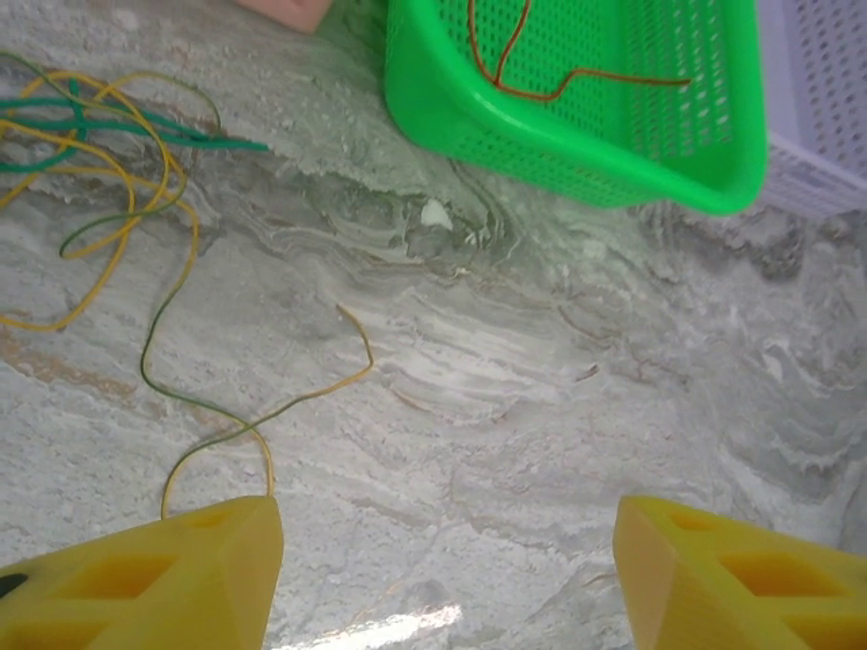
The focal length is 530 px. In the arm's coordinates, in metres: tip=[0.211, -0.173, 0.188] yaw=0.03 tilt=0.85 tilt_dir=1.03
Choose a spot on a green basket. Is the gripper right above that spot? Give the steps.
Green basket: pixel (664, 141)
Going straight down, the gripper lands at: (243, 483)
Error right in the picture ≈ 0.260 m
Error up in the picture ≈ 0.233 m
Picture right, in the arm's axes = (cos(yaw), sin(yaw)) = (cos(0.03), sin(0.03)) = (1.000, 0.030)
Picture up, in the arm's axes = (-sin(yaw), cos(yaw)) = (-0.030, 1.000)
Move = error right · picture right + error up · picture up = 0.260 · (1.000, 0.030) + 0.233 · (-0.030, 1.000) = (0.253, 0.241) m
Goal = tip + move = (0.211, -0.173) + (0.253, 0.241) = (0.464, 0.068) m
Distance to move = √(0.253² + 0.241²) = 0.349 m
Lined up (within 0.02 m)? 0.349 ≥ 0.02, so no
